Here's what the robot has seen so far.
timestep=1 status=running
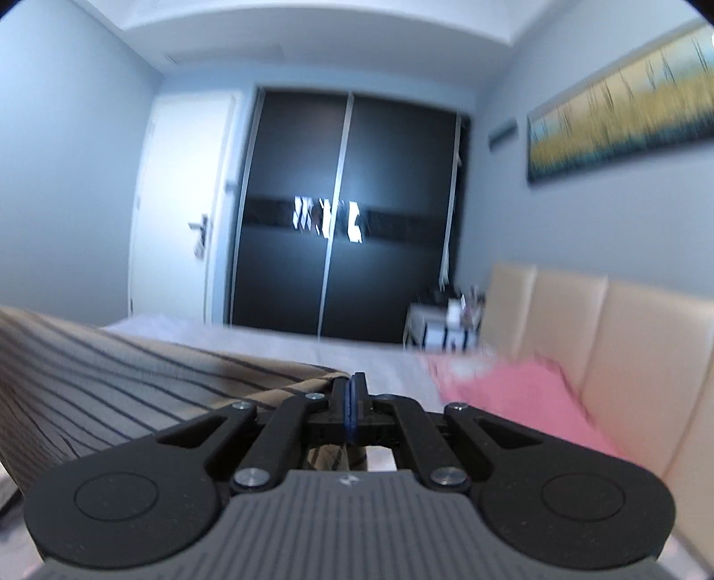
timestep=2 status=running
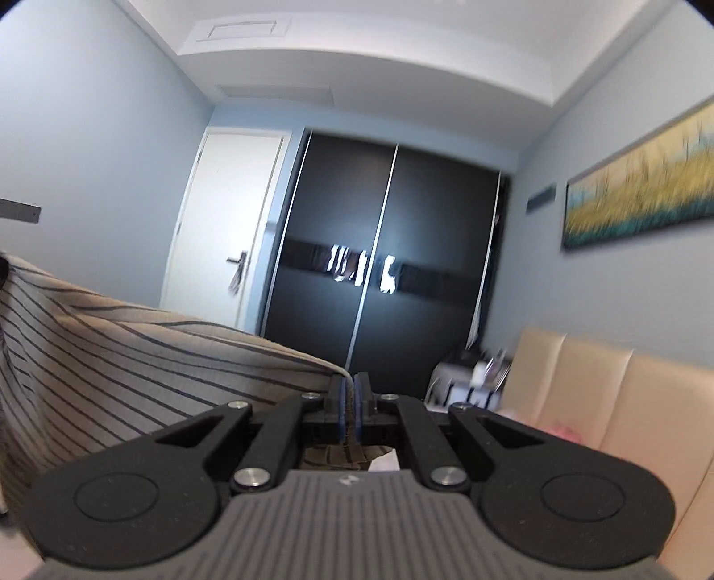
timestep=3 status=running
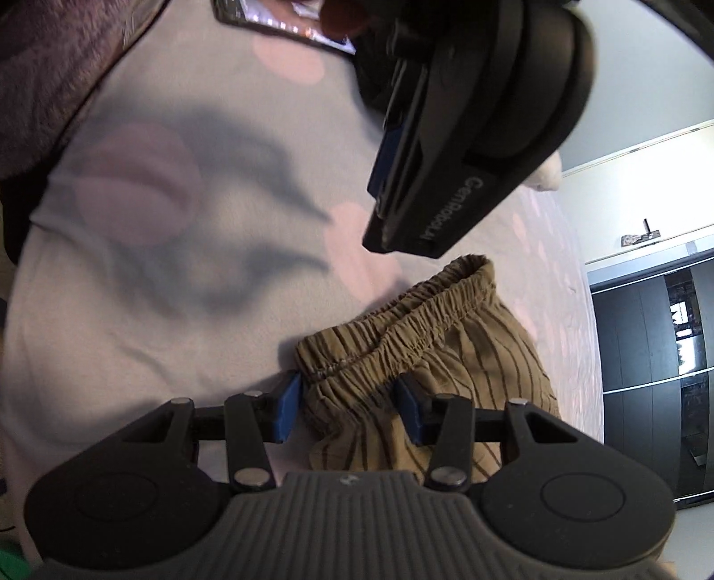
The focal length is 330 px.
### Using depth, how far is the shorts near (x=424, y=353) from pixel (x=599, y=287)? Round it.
8 feet

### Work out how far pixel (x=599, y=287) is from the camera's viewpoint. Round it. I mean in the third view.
6 feet

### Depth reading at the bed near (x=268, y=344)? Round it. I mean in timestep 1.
5 feet

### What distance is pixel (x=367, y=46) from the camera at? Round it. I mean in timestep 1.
6 feet

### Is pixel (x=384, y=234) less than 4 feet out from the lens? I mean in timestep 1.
nope

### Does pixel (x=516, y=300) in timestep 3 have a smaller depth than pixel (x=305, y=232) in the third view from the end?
yep

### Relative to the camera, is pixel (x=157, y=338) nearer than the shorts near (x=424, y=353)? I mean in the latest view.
yep

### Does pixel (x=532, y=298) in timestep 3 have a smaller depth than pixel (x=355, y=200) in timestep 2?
yep

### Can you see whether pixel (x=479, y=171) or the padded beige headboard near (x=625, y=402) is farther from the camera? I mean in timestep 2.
pixel (x=479, y=171)

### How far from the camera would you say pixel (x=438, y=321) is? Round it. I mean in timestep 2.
8 feet

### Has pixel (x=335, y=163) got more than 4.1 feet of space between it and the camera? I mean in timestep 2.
yep

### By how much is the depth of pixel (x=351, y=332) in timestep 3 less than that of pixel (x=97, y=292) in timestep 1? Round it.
6 feet

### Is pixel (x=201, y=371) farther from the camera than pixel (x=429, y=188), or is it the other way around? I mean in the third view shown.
pixel (x=201, y=371)

